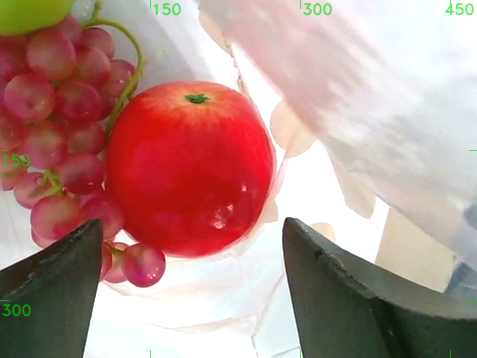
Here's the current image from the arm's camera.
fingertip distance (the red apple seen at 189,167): 2.2 cm
